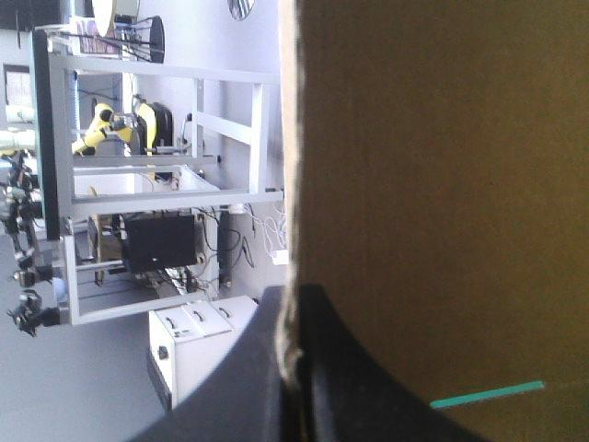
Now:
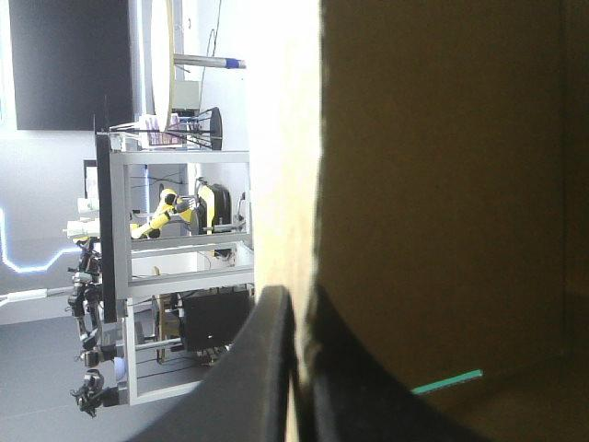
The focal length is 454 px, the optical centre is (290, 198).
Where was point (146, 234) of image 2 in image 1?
[80, 151]
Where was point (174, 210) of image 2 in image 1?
[110, 127]
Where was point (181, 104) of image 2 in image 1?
[119, 9]
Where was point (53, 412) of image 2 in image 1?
out of view
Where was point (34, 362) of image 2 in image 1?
out of view
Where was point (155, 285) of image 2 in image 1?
[99, 205]
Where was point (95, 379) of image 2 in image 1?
[32, 300]
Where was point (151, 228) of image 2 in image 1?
[85, 146]
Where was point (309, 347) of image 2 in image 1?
on the gripper
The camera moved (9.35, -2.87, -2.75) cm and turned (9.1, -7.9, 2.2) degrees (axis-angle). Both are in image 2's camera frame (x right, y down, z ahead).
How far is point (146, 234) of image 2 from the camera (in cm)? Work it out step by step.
Same point in image 1: (80, 151)
Lens distortion: small
With the camera's turn undone = (80, 151) rotated by (-9.1, 7.9, -2.2) degrees = (152, 230)
Shift in x = 152 - 146 = 6 px, too small to triangulate
Depth: about 544.9 cm
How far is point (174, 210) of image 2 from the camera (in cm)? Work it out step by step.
Same point in image 1: (110, 127)
Lens distortion: small
With the camera's turn undone = (110, 127) rotated by (-9.1, 7.9, -2.2) degrees = (180, 207)
Shift in x = 180 - 174 = 6 px, too small to triangulate
Depth: about 558.0 cm
